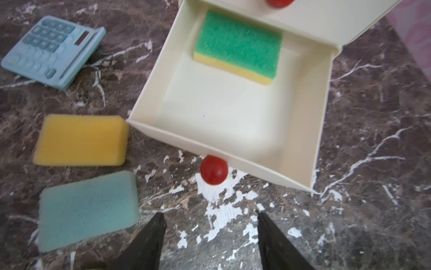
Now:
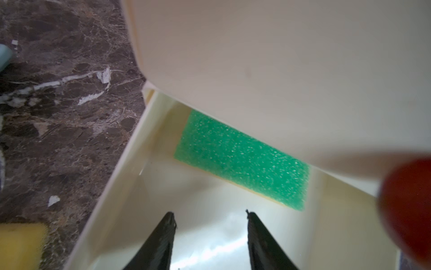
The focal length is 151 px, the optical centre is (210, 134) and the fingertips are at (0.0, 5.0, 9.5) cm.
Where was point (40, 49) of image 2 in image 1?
[113, 35]
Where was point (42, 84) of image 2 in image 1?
[116, 53]
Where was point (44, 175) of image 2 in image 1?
[123, 99]
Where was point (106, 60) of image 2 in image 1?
[148, 36]
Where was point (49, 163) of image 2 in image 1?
[125, 93]
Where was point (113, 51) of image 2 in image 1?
[151, 31]
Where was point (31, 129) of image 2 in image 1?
[114, 76]
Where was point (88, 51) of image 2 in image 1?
[138, 33]
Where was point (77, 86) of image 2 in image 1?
[134, 52]
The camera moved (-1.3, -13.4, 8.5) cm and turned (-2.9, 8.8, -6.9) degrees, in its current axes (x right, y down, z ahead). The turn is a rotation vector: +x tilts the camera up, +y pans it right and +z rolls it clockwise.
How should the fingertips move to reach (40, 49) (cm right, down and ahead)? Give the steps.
Match in image 1: (113, 35)
Lens distortion: small, but non-square pixels can throw off triangulation
Estimated depth ≈ 18.1 cm
Right of the camera ≈ -20.4 cm
Down from the camera ≈ -9.6 cm
From the fingertips = (right, down, depth) − fingertips = (-20.4, -9.6, 18.1) − (0.0, 5.0, 9.5) = (-20.4, -14.6, 8.6) cm
If I closed now, would that point be between the fingertips? no
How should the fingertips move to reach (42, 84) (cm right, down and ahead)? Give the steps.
Match in image 1: (116, 53)
Lens distortion: small, but non-square pixels can throw off triangulation
Estimated depth ≈ 17.5 cm
Right of the camera ≈ -19.5 cm
Down from the camera ≈ -5.5 cm
From the fingertips = (right, down, depth) − fingertips = (-19.5, -5.5, 17.5) − (0.0, 5.0, 9.5) = (-19.5, -10.5, 8.0) cm
If I closed now, would that point be between the fingertips? no
